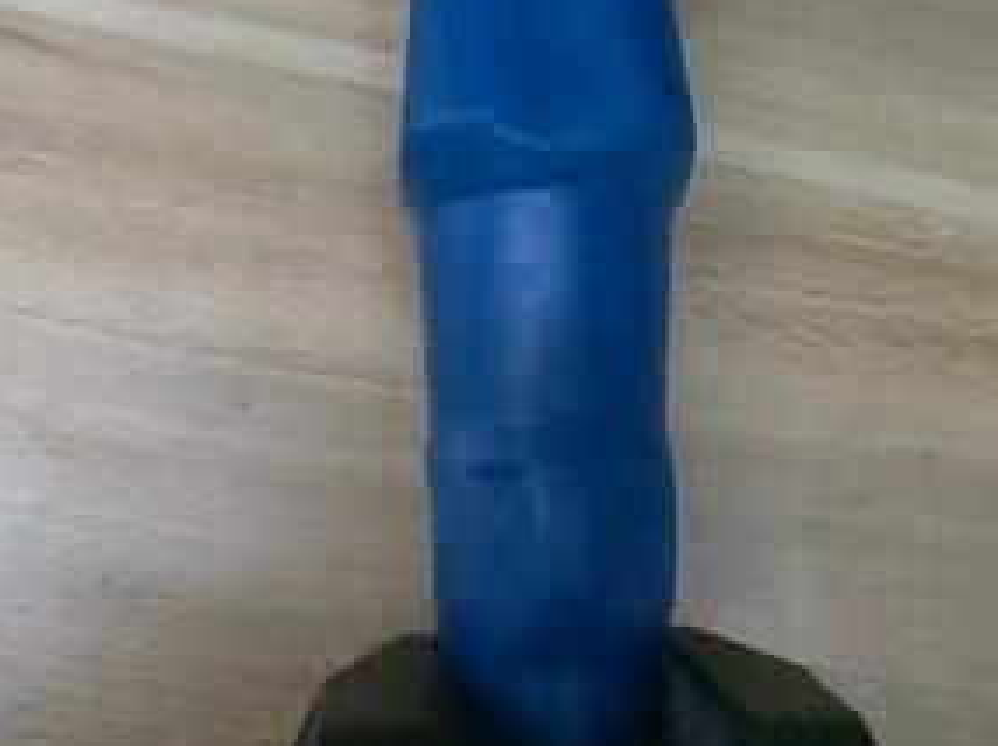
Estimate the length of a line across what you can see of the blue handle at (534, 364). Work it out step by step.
Physical size ≈ 1.6 cm
Edges: (428, 364), (663, 364)
Size in pixels = 663 - 428 = 235 px
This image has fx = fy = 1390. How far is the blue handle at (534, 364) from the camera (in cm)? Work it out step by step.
Distance from the camera = focal length × physical size / size in pixels = 1390 × 1.6 / 235 = 9.5 cm
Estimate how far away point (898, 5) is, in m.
0.12
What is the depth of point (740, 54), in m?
0.12
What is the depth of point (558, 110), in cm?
9.3
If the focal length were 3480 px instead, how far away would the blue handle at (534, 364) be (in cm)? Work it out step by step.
Distance from the camera = focal length × physical size / size in pixels = 3480 × 1.6 / 235 = 23.7 cm
